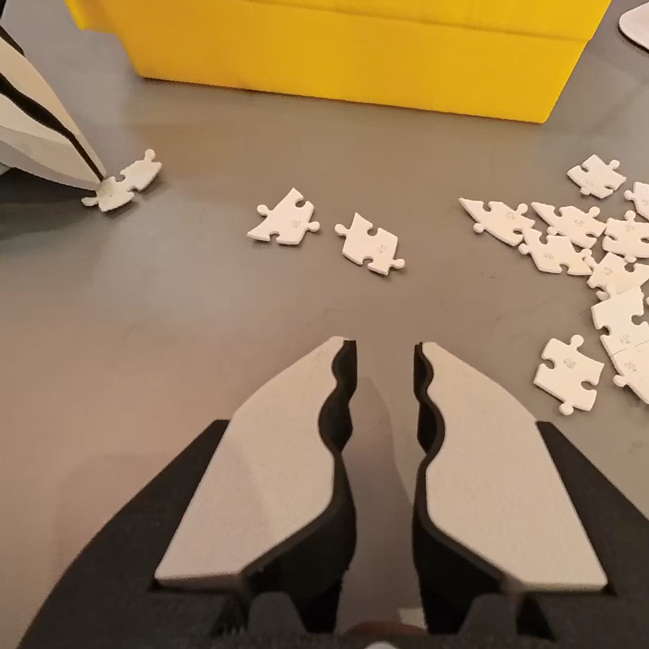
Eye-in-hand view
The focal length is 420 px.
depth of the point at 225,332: 20.1 cm
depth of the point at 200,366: 19.2 cm
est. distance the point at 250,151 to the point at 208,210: 5.2 cm
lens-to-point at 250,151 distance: 27.1 cm
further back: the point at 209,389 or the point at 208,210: the point at 208,210
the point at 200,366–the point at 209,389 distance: 1.2 cm
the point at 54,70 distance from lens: 31.8 cm
